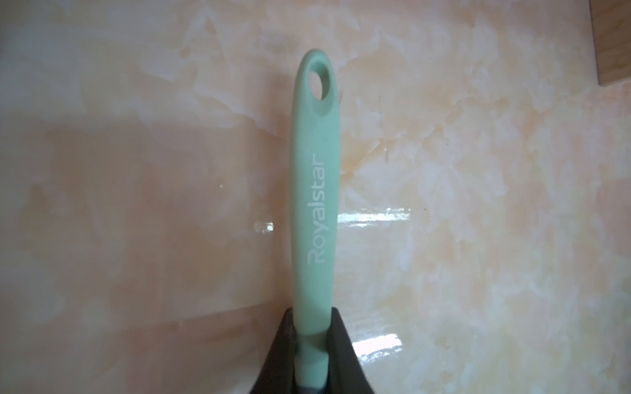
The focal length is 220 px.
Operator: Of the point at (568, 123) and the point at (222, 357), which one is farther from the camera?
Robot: The point at (568, 123)
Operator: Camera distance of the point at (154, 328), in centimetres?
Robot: 8.2 centimetres
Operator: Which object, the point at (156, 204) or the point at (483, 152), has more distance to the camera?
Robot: The point at (483, 152)
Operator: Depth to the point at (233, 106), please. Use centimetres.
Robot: 9.3 centimetres
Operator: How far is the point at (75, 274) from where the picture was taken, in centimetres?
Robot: 7.5 centimetres
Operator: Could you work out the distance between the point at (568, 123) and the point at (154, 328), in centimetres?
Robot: 29.0 centimetres
